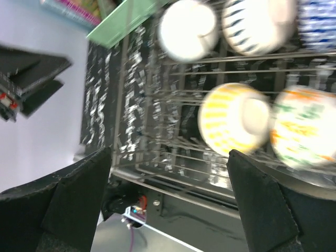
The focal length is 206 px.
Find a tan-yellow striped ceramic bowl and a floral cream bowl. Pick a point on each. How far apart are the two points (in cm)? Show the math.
Tan-yellow striped ceramic bowl: pixel (233, 118), depth ~ 28.5 cm
Floral cream bowl: pixel (305, 129), depth ~ 24.5 cm
Gap in the image plane ~ 7.6 cm
Depth gap = 28.5 - 24.5 = 4.0 cm
Straight-line distance = sqrt(gap in the image plane**2 + depth gap**2) = sqrt(7.6**2 + 4.0**2) = 8.6 cm
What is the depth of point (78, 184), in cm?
9.8
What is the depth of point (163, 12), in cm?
53.4
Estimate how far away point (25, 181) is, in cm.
62.8
